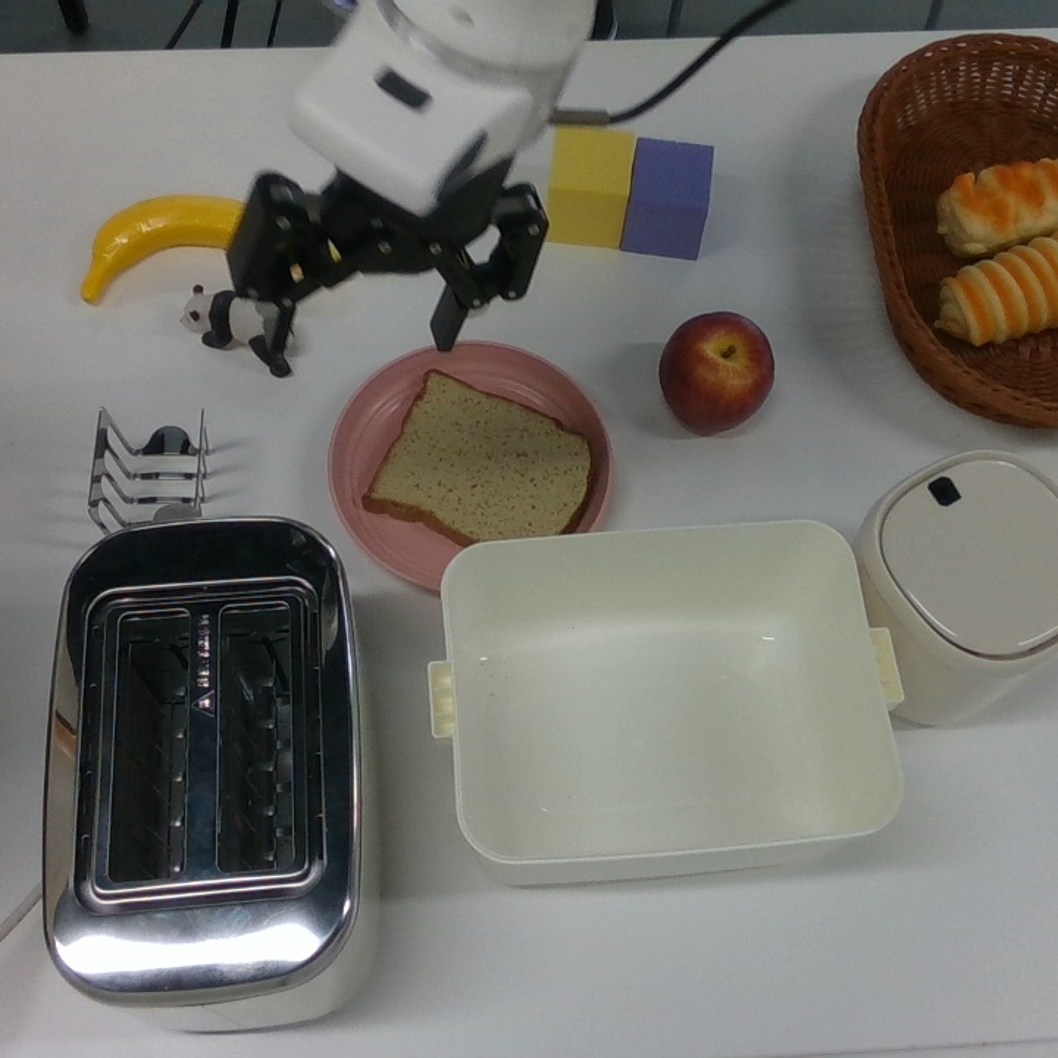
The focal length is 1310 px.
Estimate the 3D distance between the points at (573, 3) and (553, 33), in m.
0.013
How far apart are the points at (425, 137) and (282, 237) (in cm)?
12.5
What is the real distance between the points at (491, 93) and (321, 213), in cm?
12.7
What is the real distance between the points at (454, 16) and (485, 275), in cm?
19.7
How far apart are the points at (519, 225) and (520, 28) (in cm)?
15.1
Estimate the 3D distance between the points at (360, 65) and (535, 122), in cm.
8.1
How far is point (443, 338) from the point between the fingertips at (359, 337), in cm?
4.4
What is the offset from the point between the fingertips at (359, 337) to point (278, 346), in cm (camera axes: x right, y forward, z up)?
-3.7, -2.9, -0.9
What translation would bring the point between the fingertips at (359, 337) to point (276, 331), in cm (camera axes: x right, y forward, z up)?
-3.6, -3.8, -0.3
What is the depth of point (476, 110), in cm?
50.0
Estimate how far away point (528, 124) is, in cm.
53.6
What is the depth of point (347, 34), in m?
0.500
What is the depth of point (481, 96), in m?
0.502
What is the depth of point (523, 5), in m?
0.483
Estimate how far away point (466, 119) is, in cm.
49.8
